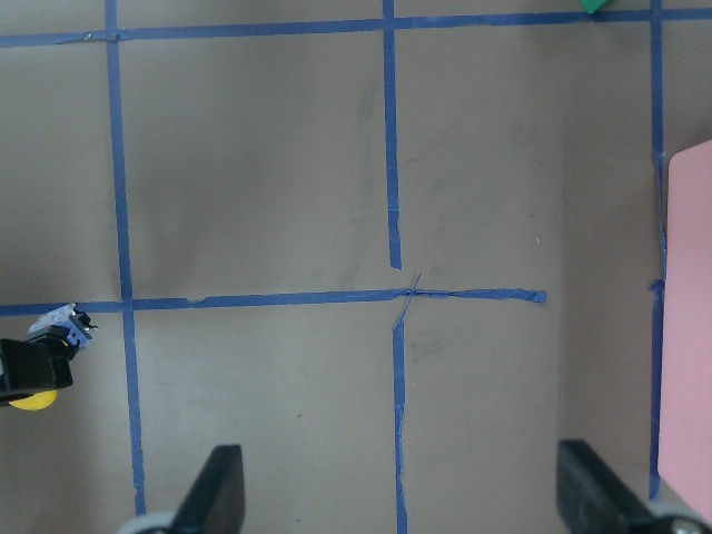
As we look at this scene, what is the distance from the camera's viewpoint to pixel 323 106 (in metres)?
0.462

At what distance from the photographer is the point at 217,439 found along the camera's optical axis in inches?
19.08

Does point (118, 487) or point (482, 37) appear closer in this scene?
point (482, 37)

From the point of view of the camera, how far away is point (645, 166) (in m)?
0.466

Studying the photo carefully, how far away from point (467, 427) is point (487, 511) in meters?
0.083

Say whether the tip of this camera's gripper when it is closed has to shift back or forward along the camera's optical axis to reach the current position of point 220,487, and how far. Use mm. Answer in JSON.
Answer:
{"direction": "back", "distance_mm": 37}

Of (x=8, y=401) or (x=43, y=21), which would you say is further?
(x=43, y=21)

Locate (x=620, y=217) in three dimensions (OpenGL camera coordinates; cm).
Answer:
(23.7, 4.5, -46.8)

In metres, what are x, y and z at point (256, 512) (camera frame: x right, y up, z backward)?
(-0.097, -0.233, -0.490)

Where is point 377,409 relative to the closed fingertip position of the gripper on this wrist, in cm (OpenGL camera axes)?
(0.6, -7.5, -32.1)

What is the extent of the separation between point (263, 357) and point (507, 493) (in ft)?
0.862

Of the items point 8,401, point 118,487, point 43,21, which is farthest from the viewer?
point 118,487

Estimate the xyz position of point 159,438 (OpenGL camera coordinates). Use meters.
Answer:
(-0.186, -0.161, -0.485)

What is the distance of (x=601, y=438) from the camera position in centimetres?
48.2

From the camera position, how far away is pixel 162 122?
0.463m

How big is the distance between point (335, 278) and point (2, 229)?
12.08 inches

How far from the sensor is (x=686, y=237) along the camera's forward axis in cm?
43.5

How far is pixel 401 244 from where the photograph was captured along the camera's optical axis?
471 mm

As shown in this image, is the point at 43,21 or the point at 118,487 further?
the point at 118,487

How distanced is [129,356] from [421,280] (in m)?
0.278

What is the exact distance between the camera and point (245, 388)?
48.1 cm

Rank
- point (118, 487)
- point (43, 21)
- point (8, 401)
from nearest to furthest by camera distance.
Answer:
point (8, 401), point (43, 21), point (118, 487)

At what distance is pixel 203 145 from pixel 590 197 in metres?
0.352

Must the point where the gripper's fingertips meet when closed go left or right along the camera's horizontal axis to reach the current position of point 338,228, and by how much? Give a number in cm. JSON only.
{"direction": "left", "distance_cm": 3.0}

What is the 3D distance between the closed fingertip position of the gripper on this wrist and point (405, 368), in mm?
322

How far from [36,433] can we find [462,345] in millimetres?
409

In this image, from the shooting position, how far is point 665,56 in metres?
0.459
